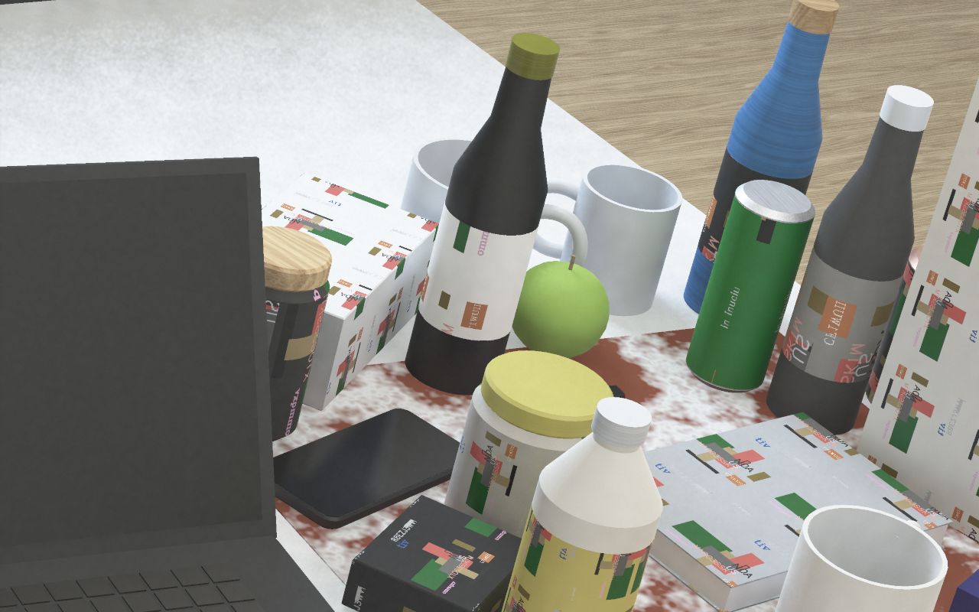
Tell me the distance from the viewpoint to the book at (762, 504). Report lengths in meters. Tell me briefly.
Maybe 2.05 meters.
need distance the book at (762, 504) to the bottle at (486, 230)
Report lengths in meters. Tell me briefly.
Around 0.24 meters, point to point.
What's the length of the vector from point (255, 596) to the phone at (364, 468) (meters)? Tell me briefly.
Straight line: 0.17 meters.
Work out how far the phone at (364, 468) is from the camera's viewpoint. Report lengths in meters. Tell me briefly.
Maybe 2.00 meters.
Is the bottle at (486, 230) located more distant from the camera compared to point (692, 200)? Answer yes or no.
No.
